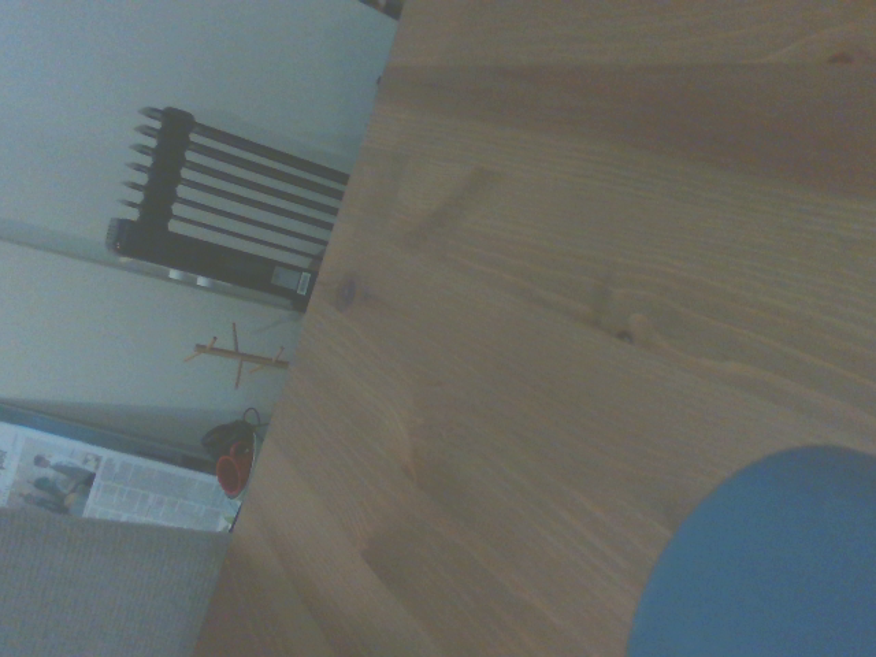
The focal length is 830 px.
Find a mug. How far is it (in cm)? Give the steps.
Position in the image: (233, 468)
Edges: (226, 492), (241, 442)
Apparent size = sqrt((241 - 226)^2 + (492 - 442)^2) = 52 px
Actual size: about 11.9 cm
Depth = focal length * actual size / apparent size = 830 * 11.9 / 52 = 189.9 cm
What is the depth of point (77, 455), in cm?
234.6
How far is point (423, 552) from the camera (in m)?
0.34
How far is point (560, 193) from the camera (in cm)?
31.6
